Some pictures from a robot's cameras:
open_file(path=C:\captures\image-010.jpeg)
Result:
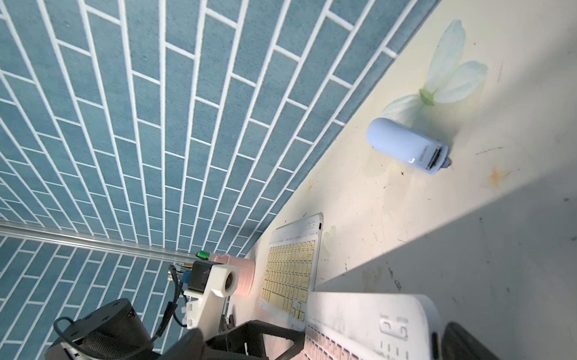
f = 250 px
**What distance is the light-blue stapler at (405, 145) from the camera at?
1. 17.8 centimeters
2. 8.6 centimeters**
1

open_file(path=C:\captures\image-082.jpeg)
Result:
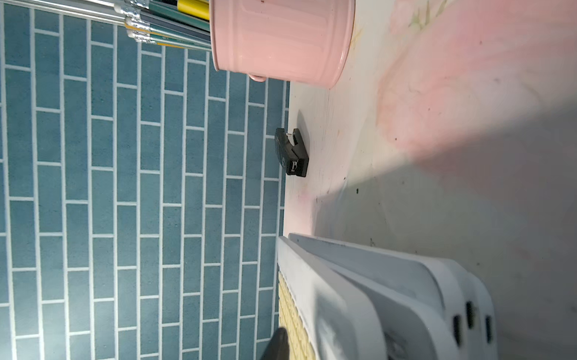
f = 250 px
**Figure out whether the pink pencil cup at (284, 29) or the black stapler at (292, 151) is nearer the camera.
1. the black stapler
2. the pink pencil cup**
2

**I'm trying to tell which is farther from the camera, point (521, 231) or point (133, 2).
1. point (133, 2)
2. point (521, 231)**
1

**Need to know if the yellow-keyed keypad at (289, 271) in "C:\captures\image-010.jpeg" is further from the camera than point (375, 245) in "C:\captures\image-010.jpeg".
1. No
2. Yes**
2

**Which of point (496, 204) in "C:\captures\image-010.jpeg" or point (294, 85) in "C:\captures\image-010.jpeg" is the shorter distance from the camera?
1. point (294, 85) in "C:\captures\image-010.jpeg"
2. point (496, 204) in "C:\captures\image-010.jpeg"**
2

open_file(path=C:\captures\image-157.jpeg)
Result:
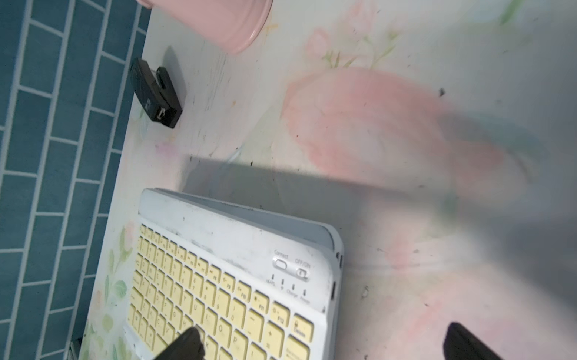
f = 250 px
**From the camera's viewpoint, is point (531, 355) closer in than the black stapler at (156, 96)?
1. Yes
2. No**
1

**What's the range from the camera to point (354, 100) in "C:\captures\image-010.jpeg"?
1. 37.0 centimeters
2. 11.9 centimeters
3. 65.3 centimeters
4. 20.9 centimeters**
1

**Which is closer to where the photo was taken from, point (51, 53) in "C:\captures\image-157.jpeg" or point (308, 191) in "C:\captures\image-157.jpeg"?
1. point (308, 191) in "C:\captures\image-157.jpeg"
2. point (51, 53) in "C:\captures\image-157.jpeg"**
1

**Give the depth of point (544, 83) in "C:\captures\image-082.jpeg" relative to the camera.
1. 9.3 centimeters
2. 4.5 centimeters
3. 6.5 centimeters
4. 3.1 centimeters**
3

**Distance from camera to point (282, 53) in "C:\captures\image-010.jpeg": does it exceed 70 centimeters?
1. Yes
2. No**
2

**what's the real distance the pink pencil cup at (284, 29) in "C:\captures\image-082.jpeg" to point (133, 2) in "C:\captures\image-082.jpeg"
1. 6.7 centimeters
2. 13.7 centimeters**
2

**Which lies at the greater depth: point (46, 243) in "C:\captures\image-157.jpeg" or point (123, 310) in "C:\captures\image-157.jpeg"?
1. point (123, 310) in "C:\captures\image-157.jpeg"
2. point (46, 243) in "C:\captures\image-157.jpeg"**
2

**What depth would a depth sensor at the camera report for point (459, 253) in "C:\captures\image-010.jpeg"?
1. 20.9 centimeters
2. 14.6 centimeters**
2

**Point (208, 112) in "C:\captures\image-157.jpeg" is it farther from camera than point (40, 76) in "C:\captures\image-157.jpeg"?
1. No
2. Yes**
1

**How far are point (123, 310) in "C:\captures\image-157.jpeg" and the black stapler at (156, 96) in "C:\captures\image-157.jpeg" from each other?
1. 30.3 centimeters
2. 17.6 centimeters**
1

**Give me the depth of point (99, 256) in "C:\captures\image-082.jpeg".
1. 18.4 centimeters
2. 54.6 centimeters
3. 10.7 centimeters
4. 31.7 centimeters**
2

